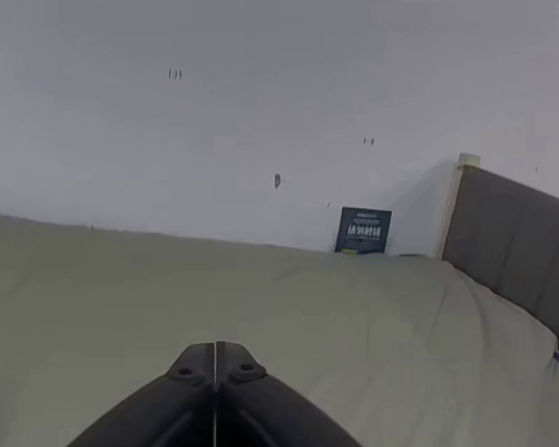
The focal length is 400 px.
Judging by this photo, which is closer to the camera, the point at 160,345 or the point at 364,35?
the point at 160,345

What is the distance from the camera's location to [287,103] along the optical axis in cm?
113.3

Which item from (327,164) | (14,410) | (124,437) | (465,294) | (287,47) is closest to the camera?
(124,437)

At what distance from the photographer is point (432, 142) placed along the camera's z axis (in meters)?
1.238

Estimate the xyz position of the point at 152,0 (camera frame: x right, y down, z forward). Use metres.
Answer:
(-0.352, -0.644, 0.973)

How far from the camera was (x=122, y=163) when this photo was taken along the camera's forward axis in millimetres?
1108

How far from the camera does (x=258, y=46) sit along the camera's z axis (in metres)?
1.068

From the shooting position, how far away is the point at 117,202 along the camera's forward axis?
1.142 metres

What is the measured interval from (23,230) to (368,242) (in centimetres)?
106.4

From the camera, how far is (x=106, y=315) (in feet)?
2.210

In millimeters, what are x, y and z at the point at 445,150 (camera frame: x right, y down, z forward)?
(563, -231, 1252)

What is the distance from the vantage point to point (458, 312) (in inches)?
33.85

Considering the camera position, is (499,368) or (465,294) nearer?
(499,368)

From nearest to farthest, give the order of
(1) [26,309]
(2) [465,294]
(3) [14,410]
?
(3) [14,410]
(1) [26,309]
(2) [465,294]

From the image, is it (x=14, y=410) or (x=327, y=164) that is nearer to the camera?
(x=14, y=410)

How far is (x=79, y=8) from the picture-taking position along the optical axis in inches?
37.03

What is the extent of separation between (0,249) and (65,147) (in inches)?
16.22

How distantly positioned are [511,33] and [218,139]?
1100 millimetres

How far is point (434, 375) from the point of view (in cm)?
64.7

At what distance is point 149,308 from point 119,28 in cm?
80.3

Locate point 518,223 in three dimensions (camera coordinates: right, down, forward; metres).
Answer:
(0.615, 0.014, 0.910)

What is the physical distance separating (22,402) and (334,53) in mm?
1138

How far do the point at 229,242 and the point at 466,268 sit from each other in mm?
704
